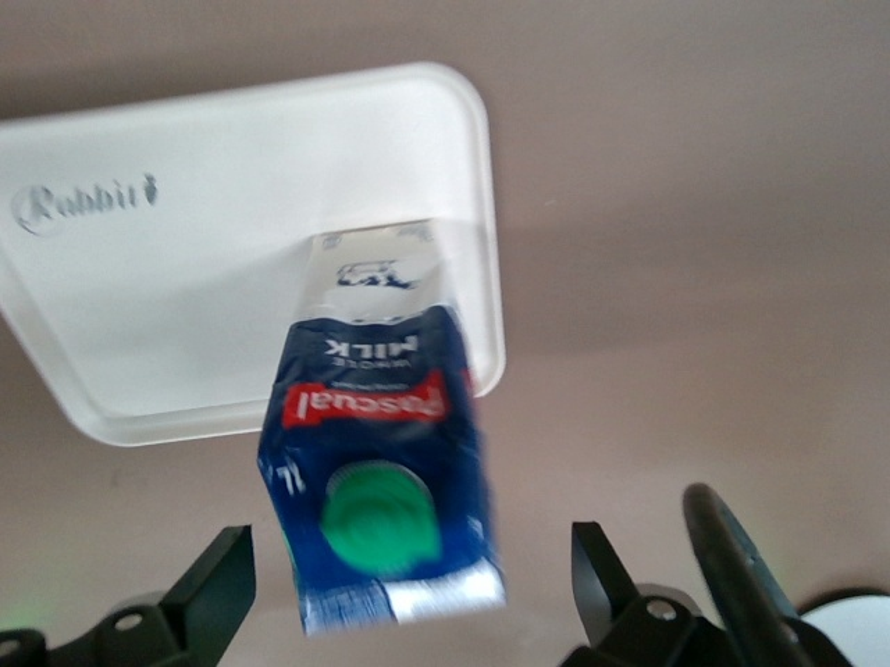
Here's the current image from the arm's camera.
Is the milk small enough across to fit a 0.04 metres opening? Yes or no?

No.

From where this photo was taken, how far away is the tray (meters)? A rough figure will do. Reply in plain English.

The camera is separated from the tray by 0.35 metres.

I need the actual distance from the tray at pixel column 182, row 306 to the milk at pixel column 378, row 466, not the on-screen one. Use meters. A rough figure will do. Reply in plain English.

From the tray to the milk it is 0.25 metres.

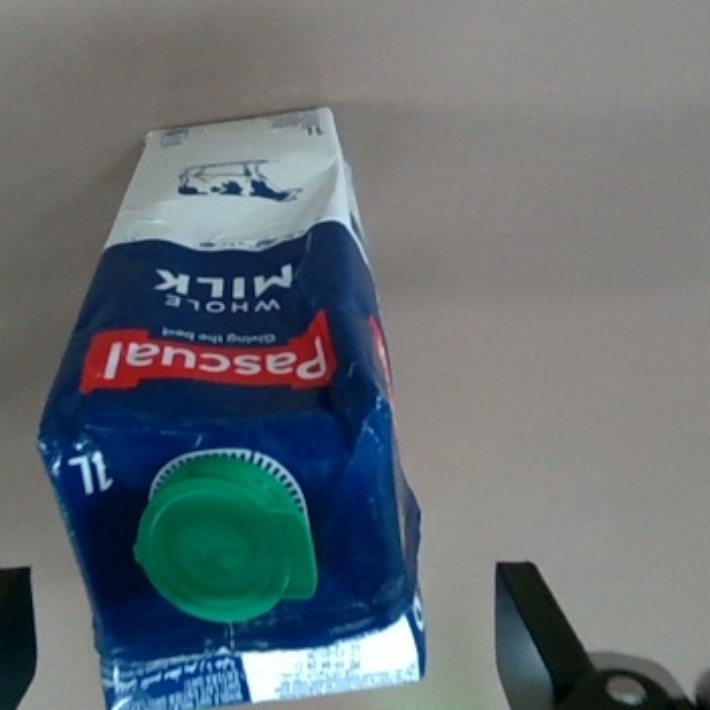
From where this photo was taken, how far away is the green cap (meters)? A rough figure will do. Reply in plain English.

The camera is separated from the green cap by 0.15 metres.

